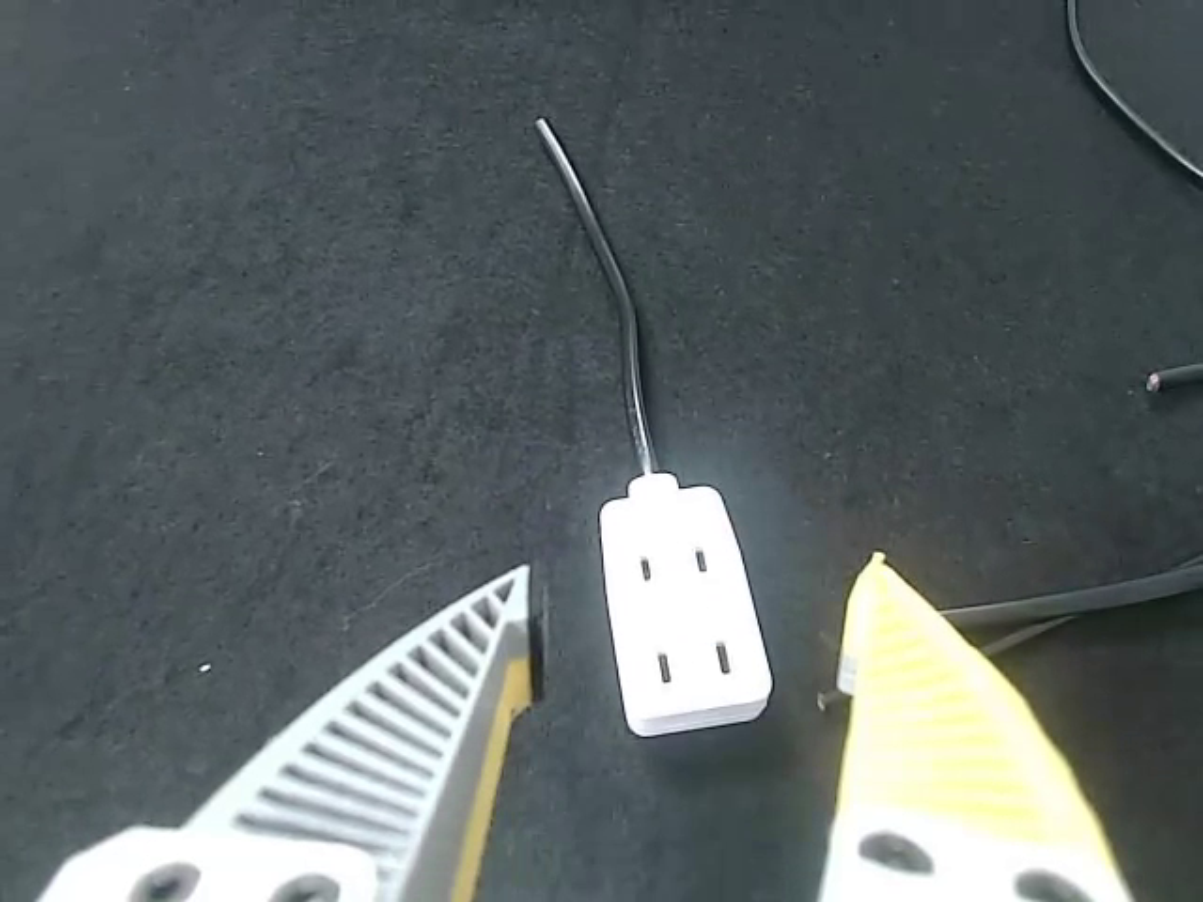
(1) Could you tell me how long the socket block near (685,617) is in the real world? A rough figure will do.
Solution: 6 cm
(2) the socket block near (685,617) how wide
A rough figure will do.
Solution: 3 cm
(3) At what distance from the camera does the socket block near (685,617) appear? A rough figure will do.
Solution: 17 cm
